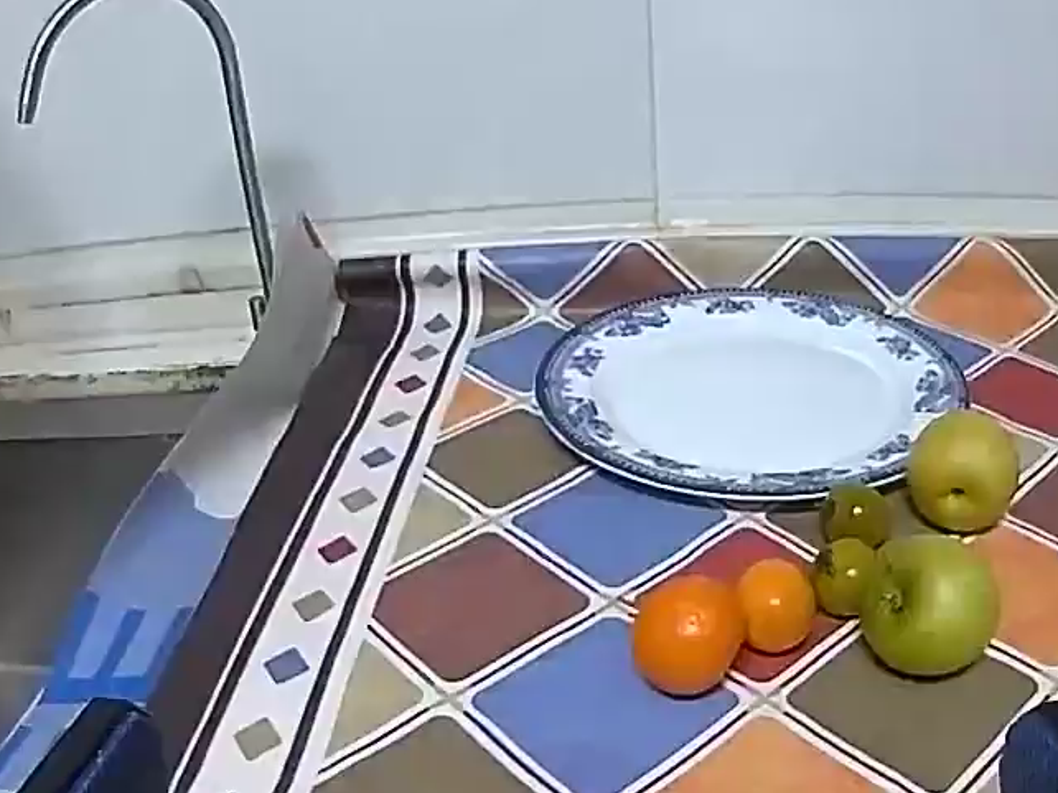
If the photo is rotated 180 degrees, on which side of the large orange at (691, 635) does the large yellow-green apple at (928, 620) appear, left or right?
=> left
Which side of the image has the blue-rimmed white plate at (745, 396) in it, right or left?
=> right
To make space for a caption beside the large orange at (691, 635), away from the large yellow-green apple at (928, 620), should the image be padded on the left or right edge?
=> left
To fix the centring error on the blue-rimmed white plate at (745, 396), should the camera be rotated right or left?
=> right
